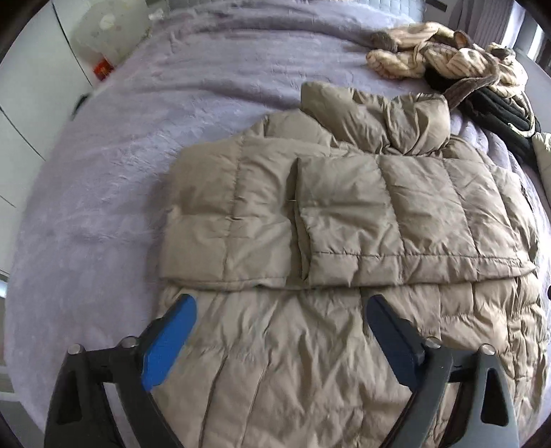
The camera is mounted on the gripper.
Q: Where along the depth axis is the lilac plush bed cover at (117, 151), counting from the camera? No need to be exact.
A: 34 cm
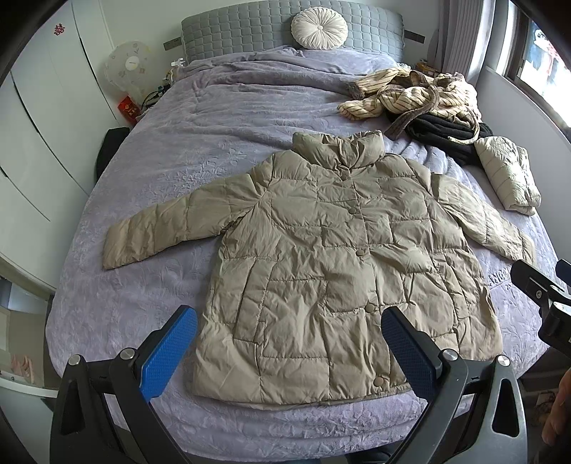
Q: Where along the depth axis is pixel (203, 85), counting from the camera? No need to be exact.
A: 96 cm
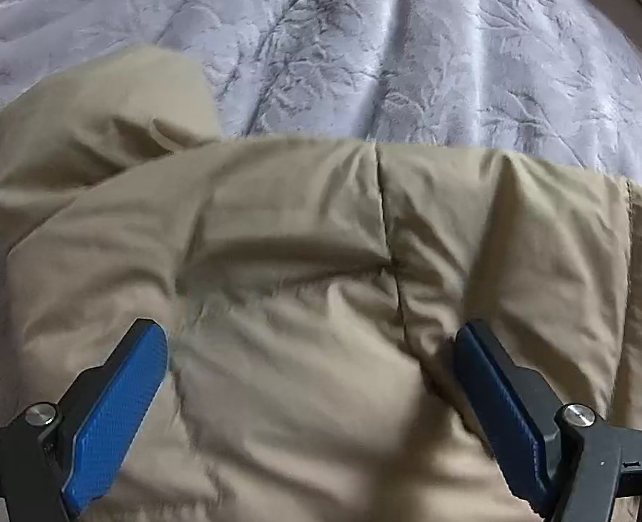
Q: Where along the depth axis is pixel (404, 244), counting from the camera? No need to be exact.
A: 13 cm
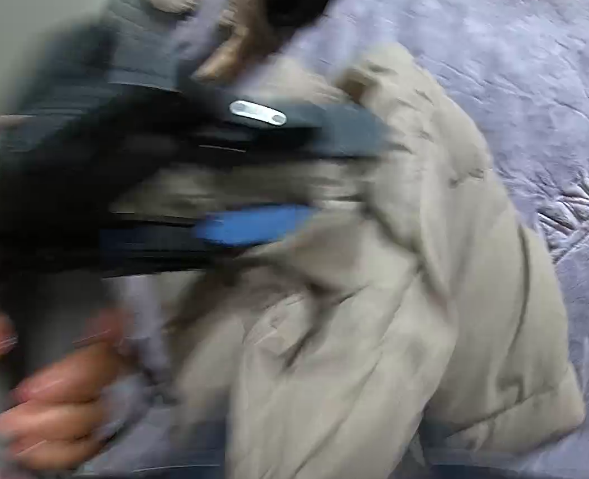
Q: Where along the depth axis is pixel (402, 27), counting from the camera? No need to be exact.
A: 29 cm
